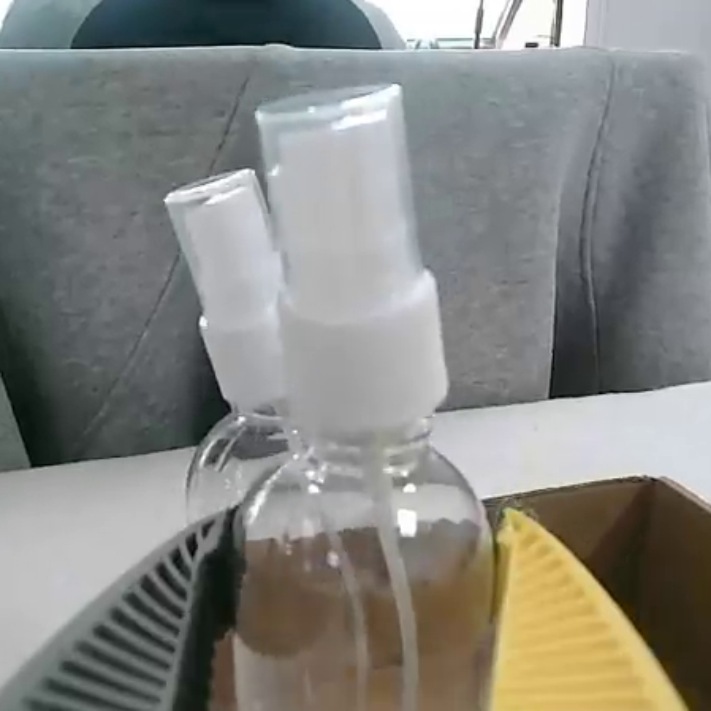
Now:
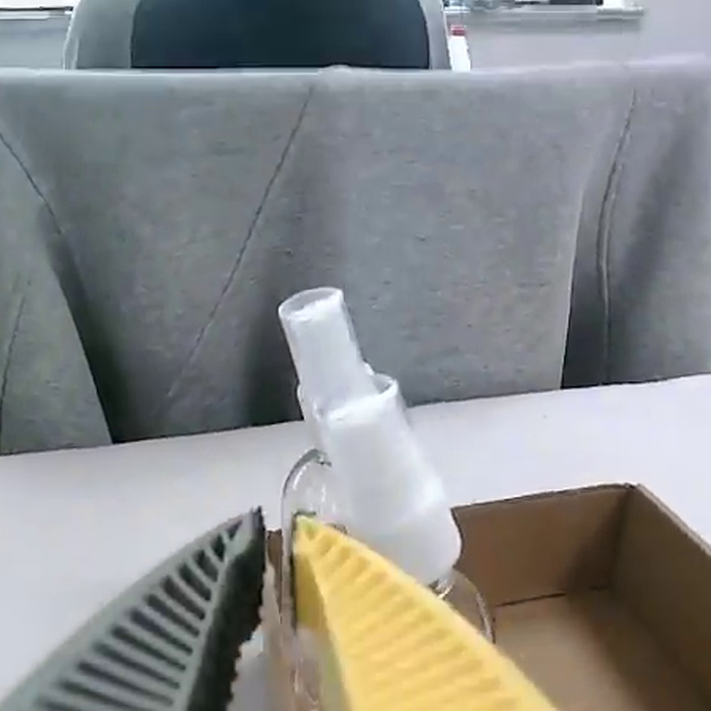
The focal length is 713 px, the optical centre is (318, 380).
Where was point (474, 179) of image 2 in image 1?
[441, 162]
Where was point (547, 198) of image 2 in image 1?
[523, 185]
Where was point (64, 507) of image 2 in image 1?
out of view
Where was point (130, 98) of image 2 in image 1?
[46, 71]
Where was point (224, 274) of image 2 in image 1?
[160, 275]
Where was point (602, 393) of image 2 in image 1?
[597, 401]
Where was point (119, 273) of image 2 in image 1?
[38, 275]
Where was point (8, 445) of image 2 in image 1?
out of view
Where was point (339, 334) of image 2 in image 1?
[253, 234]
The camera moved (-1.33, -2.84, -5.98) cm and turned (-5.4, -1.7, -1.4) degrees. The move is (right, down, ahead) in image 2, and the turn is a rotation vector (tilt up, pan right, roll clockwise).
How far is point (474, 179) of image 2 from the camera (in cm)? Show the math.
Same point in image 1: (441, 162)
Lens distortion: small
With the camera's turn undone = (441, 162) rotated by (5.4, 1.7, 1.4) degrees = (474, 88)
Parallax in y = 88 - 179 = -91 px
Pixels from centre = 88 - 380 = -292 px
Depth = (focal length · move down - pixels from centre · move ahead) / parallax = (713 · (-2.84) - (-292) · (-5.98)) / (-91) = (-2024.92 - 1746.16) / (-91) = -3771.08 / (-91) = 41.4 cm
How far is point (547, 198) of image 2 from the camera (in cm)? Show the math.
Same point in image 1: (523, 185)
Lens distortion: small
With the camera's turn undone = (523, 185) rotated by (5.4, 1.7, 1.4) degrees = (559, 114)
Parallax in y = 114 - 198 = -84 px
Pixels from centre = 114 - 380 = -266 px
Depth = (focal length · move down - pixels from centre · move ahead) / parallax = (713 · (-2.84) - (-266) · (-5.98)) / (-84) = (-2024.92 - 1590.68) / (-84) = -3615.6 / (-84) = 43.0 cm
